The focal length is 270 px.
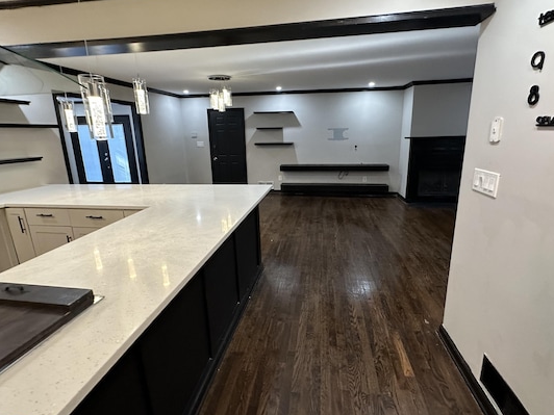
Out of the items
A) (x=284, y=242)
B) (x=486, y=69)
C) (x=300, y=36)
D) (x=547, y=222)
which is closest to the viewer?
(x=547, y=222)

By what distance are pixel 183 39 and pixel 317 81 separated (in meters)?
3.44

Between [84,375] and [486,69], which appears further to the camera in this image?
[486,69]

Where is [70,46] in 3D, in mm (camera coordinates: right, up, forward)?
(-1530, 1202, 1950)

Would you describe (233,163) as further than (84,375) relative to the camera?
Yes

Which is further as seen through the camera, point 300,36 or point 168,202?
point 168,202

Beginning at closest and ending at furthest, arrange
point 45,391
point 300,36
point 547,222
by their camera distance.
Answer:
point 45,391 < point 547,222 < point 300,36

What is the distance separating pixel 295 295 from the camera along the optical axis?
2.49 metres

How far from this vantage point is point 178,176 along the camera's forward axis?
621 centimetres

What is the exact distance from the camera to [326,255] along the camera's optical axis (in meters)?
3.24

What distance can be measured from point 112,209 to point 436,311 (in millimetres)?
2778

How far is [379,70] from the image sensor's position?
385 cm

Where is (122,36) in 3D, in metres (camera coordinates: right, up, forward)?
(-1.10, 1.22, 1.85)

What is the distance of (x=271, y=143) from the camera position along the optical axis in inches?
238

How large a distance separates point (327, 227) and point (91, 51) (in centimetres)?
341

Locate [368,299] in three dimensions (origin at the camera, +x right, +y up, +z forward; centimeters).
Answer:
(81, -80, 241)

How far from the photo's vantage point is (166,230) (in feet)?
5.35

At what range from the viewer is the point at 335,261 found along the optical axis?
10.1ft

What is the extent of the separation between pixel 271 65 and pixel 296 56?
0.51 meters

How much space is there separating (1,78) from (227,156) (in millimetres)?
4290

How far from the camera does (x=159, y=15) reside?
1.77 meters

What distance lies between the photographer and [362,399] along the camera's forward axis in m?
1.56

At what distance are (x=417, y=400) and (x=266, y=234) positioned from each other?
2661mm
